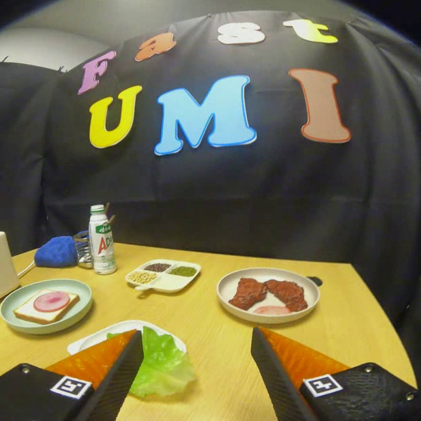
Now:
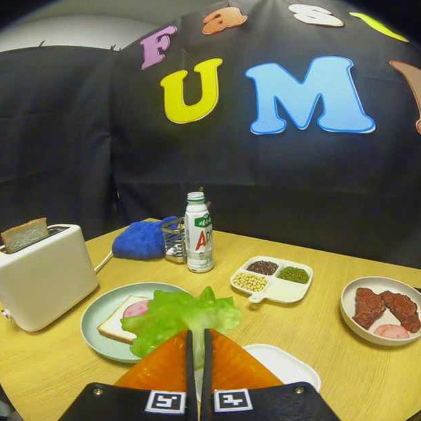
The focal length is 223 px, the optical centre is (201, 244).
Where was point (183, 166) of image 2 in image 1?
[100, 187]
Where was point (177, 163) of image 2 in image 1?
[94, 184]
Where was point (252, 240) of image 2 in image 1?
[155, 250]
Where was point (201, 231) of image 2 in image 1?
[101, 237]
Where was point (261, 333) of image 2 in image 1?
[143, 314]
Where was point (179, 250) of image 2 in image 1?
[88, 257]
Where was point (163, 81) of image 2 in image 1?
[92, 107]
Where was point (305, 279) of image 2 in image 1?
[192, 274]
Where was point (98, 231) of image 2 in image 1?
[27, 249]
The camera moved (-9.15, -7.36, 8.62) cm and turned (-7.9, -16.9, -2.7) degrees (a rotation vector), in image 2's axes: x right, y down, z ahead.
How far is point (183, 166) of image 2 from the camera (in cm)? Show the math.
Same point in image 1: (100, 187)
Lens distortion: too large to triangulate
Estimated depth ≈ 80.7 cm
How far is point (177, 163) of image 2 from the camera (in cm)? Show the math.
Same point in image 1: (94, 184)
Lens distortion: too large to triangulate
Estimated depth ≈ 82.3 cm
